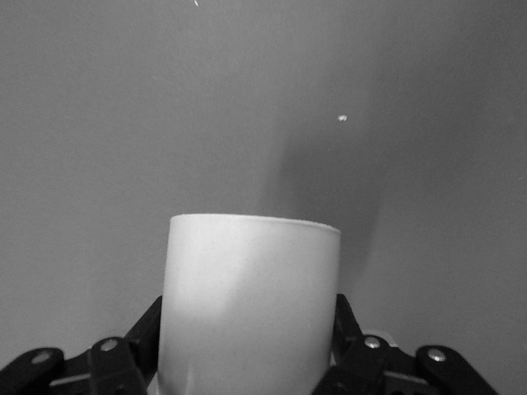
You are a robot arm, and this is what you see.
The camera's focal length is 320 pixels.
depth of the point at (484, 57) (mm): 272
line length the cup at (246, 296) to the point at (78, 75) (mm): 272
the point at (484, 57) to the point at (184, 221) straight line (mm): 298
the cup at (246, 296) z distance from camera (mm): 102
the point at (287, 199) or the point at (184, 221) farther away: point at (287, 199)
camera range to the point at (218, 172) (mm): 278
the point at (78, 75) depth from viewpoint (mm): 275
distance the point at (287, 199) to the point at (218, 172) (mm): 65
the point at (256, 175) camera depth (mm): 277
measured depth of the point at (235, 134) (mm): 276
